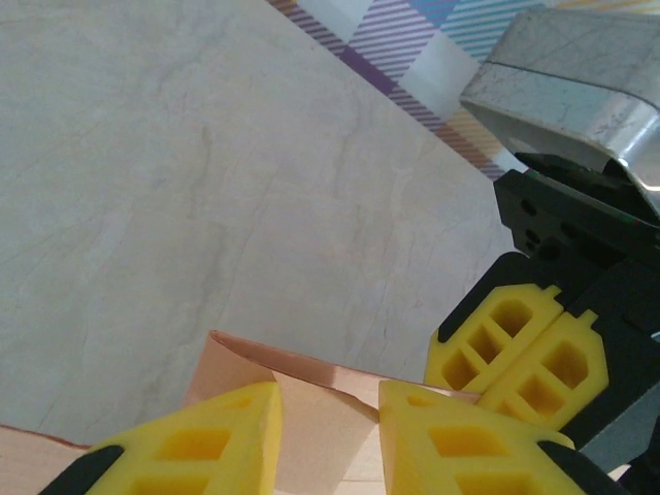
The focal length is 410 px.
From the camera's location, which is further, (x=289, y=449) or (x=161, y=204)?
(x=161, y=204)

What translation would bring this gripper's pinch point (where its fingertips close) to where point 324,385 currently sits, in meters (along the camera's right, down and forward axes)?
(-0.001, -0.003, 0.003)

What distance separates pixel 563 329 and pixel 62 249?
253 millimetres

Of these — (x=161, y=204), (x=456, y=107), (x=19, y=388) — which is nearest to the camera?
(x=19, y=388)

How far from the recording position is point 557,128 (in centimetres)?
7.3

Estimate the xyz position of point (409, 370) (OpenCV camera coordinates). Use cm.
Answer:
(6.6, 9.4, 31.1)

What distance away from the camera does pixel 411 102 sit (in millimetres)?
578

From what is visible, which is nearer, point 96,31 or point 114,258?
point 114,258

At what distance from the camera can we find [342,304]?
1.025 ft

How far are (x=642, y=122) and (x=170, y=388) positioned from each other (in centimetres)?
23.4

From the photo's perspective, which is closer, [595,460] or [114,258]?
[595,460]

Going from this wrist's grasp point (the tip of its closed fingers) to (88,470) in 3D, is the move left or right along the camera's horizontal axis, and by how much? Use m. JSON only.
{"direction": "left", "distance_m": 0.034}

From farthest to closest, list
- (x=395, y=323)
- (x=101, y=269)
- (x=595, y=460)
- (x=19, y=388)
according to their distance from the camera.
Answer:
(x=395, y=323) → (x=101, y=269) → (x=19, y=388) → (x=595, y=460)

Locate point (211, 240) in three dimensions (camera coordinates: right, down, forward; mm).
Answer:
(-79, -6, 286)

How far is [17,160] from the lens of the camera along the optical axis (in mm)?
249

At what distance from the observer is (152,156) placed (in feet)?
0.98

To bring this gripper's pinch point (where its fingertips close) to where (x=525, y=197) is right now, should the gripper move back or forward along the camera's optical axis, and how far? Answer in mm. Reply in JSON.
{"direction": "forward", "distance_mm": 40}

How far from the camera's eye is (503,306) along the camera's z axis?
12.5cm

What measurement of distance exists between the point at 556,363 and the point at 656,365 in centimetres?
2.2

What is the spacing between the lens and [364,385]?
99mm

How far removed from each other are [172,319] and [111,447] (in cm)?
19.3

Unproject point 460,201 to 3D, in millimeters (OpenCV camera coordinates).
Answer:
(158, -55, 468)

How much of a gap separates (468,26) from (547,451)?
0.54 metres

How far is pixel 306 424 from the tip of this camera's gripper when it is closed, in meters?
0.008

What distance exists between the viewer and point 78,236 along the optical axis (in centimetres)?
24.4

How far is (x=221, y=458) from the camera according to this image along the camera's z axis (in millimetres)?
60

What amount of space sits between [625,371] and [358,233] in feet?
0.89
